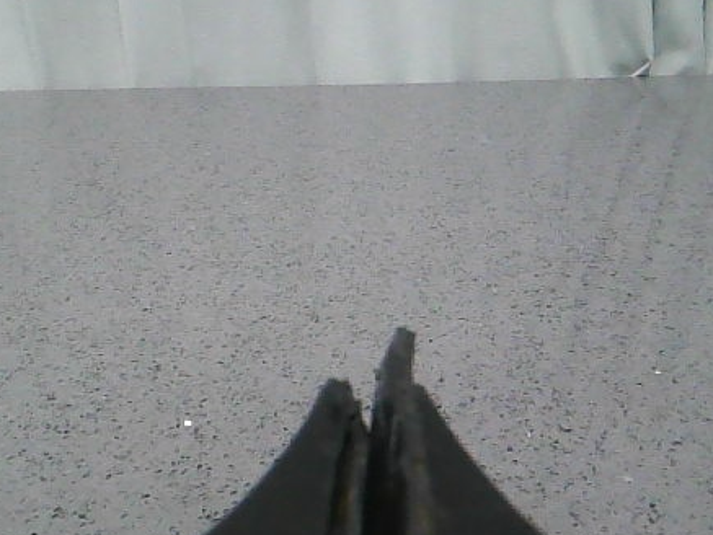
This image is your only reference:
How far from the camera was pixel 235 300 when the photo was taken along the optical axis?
1.503 ft

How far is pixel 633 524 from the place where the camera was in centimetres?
30.8

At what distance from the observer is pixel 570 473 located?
1.090 ft

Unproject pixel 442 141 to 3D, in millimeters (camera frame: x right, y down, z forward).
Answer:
(73, -106, 668)

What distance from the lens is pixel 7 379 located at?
1.319ft

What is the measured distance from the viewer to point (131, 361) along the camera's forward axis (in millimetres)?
410

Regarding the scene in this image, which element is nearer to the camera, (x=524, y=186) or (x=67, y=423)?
(x=67, y=423)

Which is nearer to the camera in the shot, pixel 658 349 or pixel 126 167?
pixel 658 349

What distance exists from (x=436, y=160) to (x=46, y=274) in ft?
0.989

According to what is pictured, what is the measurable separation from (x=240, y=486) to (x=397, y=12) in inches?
22.49

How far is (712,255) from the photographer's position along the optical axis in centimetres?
48.8

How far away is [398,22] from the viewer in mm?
788

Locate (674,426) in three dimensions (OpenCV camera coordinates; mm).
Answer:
(142, 71, 354)

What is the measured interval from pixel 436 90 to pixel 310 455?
2.386 ft

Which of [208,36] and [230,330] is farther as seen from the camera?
[208,36]

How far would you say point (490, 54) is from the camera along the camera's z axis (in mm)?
803

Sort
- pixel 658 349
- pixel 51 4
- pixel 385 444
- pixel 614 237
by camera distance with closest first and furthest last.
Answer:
pixel 385 444 < pixel 658 349 < pixel 614 237 < pixel 51 4

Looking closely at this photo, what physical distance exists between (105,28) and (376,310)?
495 mm

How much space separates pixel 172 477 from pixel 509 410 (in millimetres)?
152

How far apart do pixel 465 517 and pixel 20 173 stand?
0.618 metres

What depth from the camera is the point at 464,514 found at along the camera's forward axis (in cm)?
8.2

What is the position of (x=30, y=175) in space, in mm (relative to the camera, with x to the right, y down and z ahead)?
(-250, -71, 624)

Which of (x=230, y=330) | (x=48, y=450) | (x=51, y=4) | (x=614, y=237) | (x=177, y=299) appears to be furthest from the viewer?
(x=51, y=4)
